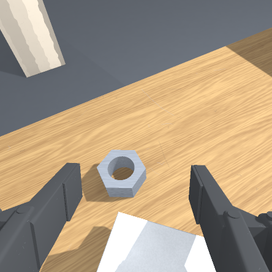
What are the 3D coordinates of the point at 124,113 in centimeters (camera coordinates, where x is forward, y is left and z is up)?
(26.9, 1.3, 2.8)

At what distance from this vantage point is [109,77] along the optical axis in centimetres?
144.7

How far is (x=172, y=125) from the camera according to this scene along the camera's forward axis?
0.830ft

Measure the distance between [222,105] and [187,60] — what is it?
1.359m

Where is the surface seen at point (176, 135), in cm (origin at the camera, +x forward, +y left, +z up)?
(24.5, -4.5, 0.1)

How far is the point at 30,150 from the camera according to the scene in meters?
0.244

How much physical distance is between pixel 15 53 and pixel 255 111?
4.815ft

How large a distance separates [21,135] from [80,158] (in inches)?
3.13

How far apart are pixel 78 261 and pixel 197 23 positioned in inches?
78.50

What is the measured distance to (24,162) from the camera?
0.235 m

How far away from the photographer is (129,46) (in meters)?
1.659

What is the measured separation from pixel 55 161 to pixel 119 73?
1.308 m

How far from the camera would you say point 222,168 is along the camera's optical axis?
0.217 meters

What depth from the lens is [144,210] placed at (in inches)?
7.74

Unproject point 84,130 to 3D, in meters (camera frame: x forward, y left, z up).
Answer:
(0.257, 0.059, 0.007)

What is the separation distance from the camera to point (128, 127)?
0.256 metres

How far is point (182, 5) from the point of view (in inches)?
79.48
